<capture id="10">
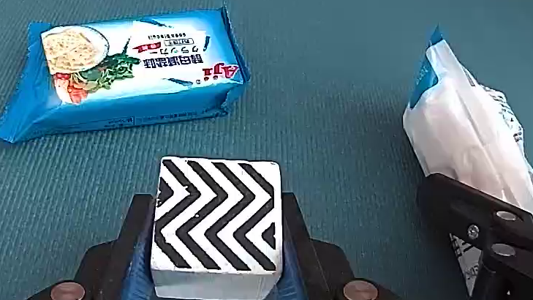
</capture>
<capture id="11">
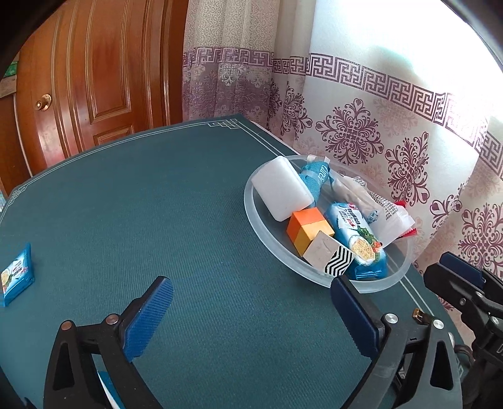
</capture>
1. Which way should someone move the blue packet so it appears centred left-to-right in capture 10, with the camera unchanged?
right
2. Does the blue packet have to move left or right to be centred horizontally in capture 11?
left
